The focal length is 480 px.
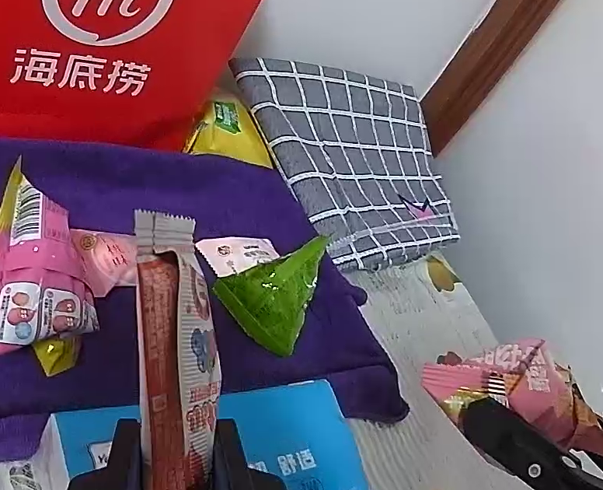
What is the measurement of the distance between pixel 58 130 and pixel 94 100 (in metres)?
0.03

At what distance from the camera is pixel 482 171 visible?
719mm

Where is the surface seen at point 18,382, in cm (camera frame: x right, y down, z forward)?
(-13.9, 6.7, 20.0)

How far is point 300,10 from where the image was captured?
484mm

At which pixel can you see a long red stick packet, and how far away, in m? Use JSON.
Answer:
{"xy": [175, 395], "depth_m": 0.092}

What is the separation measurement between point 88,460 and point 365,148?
478 millimetres

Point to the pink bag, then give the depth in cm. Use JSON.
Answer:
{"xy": [509, 379], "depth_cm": 17.4}

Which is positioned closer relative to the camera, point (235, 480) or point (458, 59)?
point (235, 480)

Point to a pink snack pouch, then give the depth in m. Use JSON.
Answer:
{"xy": [27, 294], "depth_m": 0.181}

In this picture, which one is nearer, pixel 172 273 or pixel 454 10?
pixel 172 273

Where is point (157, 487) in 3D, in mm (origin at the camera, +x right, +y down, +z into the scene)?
(-29, 52, 90)

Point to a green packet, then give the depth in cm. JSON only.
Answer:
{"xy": [272, 298], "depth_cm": 31.4}

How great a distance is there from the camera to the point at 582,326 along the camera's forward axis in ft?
2.00

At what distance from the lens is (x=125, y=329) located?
26.7 cm

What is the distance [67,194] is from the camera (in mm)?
312

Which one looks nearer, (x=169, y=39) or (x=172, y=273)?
(x=172, y=273)

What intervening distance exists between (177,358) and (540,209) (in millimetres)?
689

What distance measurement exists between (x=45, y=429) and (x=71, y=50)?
0.23 metres

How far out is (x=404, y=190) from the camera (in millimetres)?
597

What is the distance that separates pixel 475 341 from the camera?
1.743 feet

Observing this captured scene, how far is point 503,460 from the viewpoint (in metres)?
0.16

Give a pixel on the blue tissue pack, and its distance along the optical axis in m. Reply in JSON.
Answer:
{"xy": [299, 457], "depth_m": 0.210}
